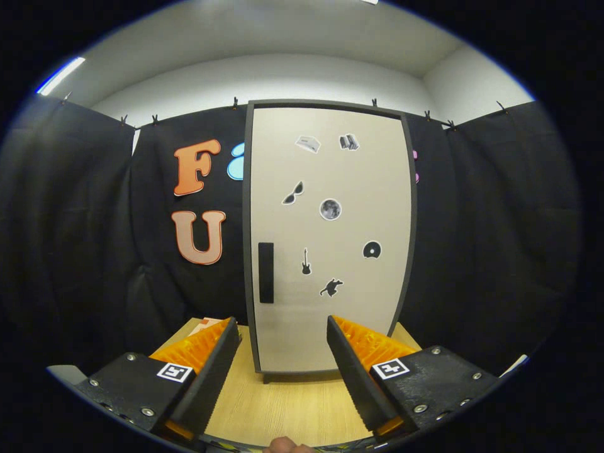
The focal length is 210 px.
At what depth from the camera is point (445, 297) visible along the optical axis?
0.729 m

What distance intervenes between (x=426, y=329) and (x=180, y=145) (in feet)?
4.742

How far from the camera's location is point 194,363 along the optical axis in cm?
7.1

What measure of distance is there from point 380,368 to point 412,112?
1.003m

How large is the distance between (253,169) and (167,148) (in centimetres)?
65.9

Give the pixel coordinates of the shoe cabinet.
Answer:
[329, 239]

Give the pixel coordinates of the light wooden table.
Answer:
(280,409)

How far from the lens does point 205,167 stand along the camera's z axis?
2.190 ft

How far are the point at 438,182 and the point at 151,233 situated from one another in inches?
47.20

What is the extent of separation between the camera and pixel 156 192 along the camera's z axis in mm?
677

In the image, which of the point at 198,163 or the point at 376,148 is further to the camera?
the point at 198,163

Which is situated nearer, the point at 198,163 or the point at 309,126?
the point at 309,126

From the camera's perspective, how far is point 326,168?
0.285 metres

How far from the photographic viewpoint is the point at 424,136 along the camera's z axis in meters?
0.659

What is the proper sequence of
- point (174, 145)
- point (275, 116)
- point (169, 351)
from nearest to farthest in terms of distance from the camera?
point (169, 351)
point (275, 116)
point (174, 145)

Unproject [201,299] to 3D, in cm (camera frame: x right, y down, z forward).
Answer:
(-40.7, 34.3, 72.6)

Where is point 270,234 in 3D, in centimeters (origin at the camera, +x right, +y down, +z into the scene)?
(-4.4, 1.4, 28.8)

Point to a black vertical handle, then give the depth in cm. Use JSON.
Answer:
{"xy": [265, 273], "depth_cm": 29.1}

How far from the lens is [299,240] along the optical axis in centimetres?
29.1

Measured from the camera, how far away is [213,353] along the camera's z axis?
3.34 inches
